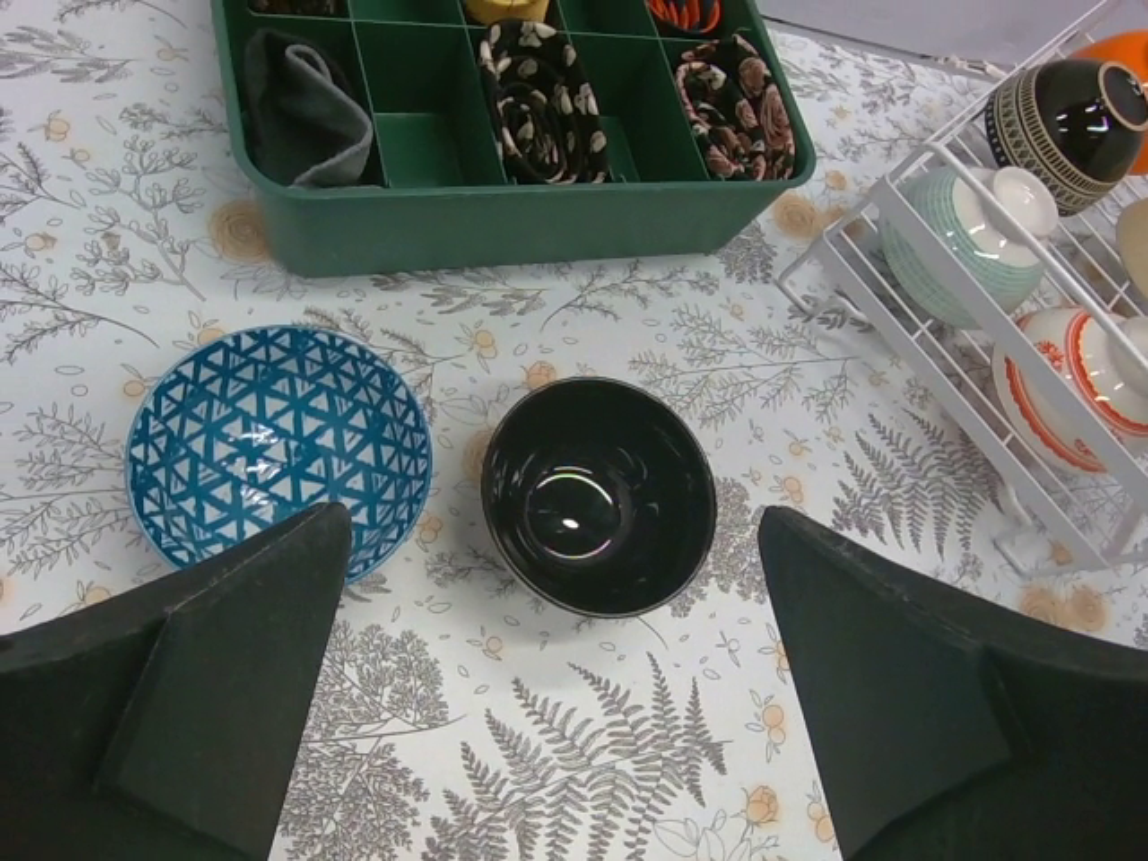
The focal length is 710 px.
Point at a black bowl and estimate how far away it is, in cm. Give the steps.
Pixel: (600, 503)
Edge pixels: (599, 379), (599, 616)
Size in the image = 616 - 379 = 237 px
Real size ≈ 11.0 cm
Distance from the camera = focal length · real size / size in the image = 710 · 11.0 / 237 = 33.0 cm
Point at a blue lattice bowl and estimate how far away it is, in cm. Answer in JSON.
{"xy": [280, 420], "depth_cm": 33.0}
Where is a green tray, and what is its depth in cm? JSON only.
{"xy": [436, 205], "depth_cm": 32.4}
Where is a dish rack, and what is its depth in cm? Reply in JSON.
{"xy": [1066, 528], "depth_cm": 40.3}
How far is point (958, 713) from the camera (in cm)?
7.7
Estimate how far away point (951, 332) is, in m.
0.50
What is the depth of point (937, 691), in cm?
8.1
